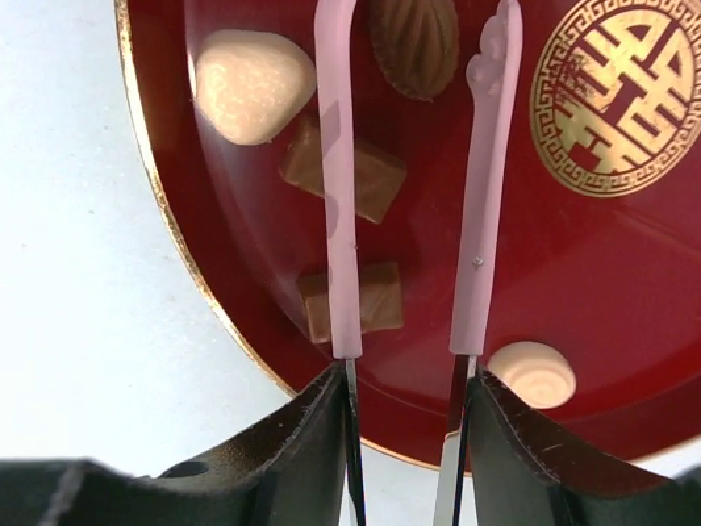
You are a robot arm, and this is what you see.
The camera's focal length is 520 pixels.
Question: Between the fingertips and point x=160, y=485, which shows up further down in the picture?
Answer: Point x=160, y=485.

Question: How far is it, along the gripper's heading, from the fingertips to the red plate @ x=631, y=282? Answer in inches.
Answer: 2.4 inches.

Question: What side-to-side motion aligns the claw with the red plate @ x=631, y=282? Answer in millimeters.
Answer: 92 millimeters right.

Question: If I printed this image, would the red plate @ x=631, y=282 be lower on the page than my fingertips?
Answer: No.

